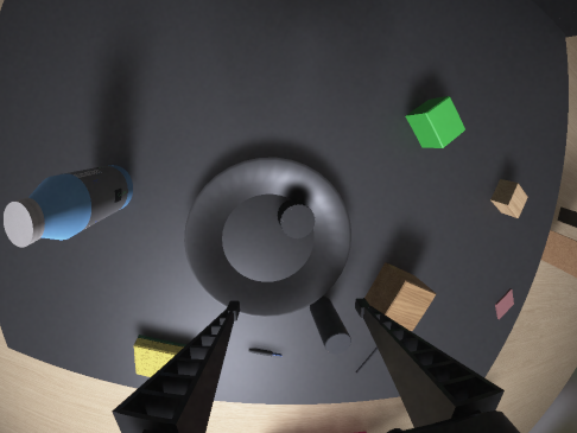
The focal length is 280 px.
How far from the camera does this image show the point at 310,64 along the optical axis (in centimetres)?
27.0

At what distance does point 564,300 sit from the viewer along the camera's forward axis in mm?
1448

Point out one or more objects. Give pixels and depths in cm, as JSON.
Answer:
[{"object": "sponge", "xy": [153, 354], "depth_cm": 29.4}, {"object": "bottle", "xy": [68, 204], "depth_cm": 15.5}, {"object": "plug", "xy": [262, 351], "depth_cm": 33.5}, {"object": "cube", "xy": [400, 295], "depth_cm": 28.6}, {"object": "cylinder", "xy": [330, 326], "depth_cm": 27.2}, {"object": "plate", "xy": [255, 243], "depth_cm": 30.2}]

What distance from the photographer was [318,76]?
0.27m

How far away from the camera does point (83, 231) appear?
271 millimetres

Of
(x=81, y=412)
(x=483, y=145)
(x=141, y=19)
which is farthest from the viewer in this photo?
(x=81, y=412)

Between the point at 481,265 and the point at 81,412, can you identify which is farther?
the point at 81,412

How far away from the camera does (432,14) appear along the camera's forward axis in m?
0.27

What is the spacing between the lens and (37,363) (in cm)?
93.3

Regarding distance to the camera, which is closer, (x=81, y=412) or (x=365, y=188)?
(x=365, y=188)

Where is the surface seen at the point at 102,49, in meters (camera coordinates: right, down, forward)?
(-0.201, -0.190, 0.228)

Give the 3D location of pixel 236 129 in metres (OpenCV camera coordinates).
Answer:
(-0.052, -0.088, 0.275)

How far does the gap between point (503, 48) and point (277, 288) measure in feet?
1.60

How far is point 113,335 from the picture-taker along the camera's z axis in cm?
30.6

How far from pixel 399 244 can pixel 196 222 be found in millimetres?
240

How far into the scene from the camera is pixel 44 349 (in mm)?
294

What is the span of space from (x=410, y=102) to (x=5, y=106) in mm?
509

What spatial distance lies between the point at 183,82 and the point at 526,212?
1.759ft
